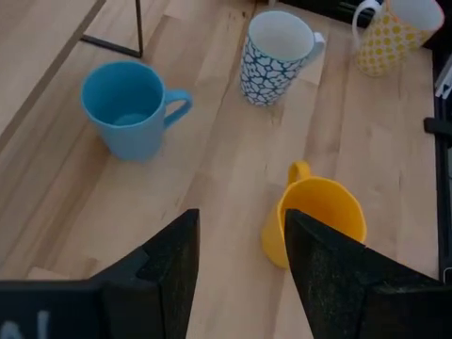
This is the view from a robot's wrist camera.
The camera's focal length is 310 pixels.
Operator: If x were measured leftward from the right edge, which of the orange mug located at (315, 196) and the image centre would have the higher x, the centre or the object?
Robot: the centre
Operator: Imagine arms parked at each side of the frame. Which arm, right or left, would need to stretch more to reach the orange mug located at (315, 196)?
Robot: left
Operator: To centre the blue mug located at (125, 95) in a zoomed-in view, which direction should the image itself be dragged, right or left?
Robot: right
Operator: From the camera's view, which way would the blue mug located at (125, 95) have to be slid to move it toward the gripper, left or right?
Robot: right
